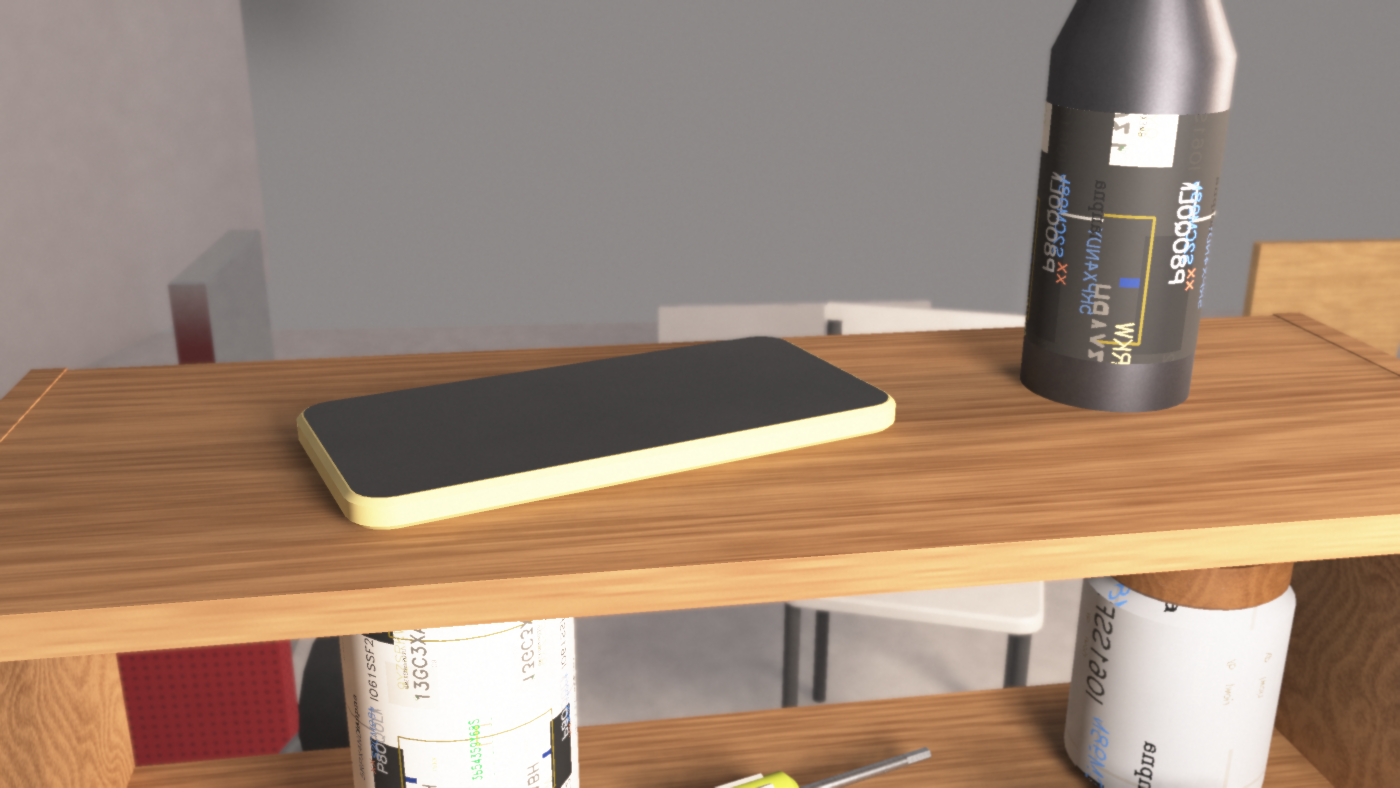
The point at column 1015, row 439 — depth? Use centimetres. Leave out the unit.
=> 35.9
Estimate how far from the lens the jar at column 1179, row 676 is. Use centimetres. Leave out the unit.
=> 41.6
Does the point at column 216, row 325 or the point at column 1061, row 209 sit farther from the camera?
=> point at column 216, row 325
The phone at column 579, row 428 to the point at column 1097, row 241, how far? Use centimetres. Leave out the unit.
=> 15.5
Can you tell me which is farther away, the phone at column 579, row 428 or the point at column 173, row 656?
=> point at column 173, row 656
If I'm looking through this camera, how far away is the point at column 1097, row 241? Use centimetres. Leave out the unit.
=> 36.6
